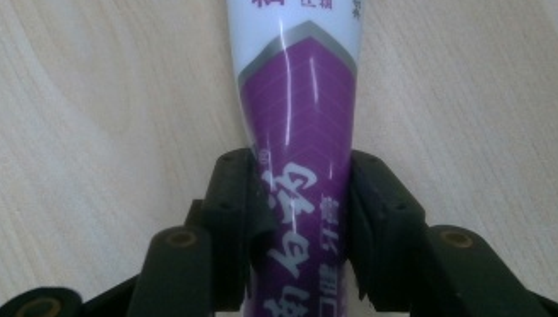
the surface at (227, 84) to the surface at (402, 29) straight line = 0.056 m
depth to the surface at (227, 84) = 0.116 m
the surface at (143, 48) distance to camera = 0.115 m
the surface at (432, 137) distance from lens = 0.115 m
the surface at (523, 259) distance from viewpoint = 0.117 m
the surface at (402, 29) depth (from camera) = 0.114 m
